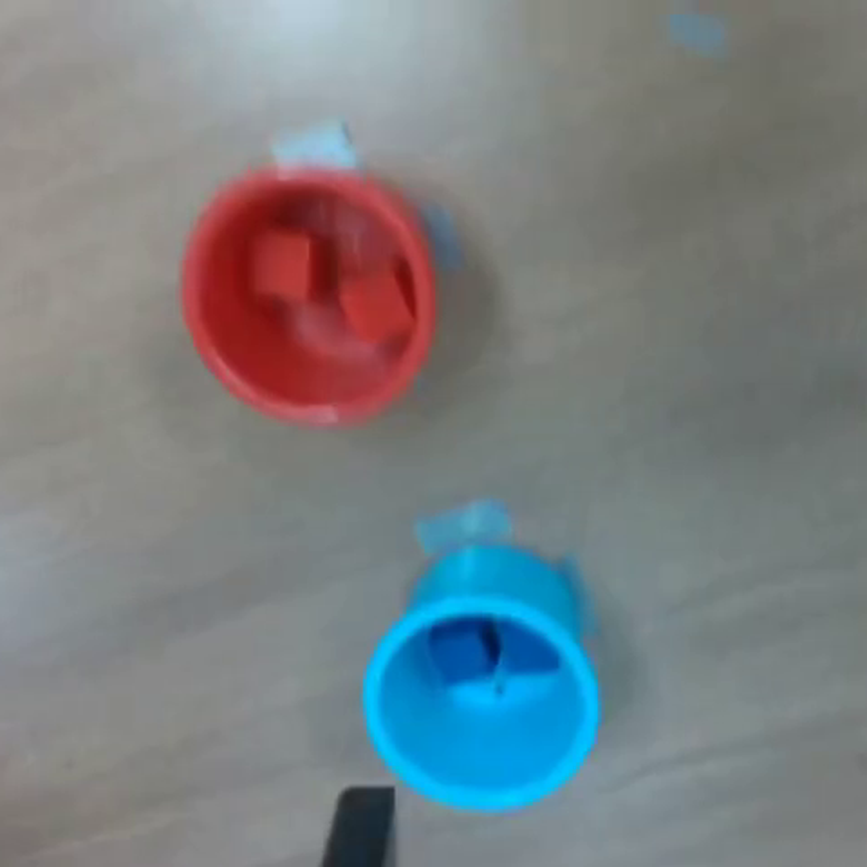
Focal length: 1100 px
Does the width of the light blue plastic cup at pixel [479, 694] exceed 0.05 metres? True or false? True
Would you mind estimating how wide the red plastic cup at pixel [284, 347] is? Close to 0.093 metres.
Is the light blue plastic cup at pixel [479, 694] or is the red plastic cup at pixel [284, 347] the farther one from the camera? The light blue plastic cup, I'd say.
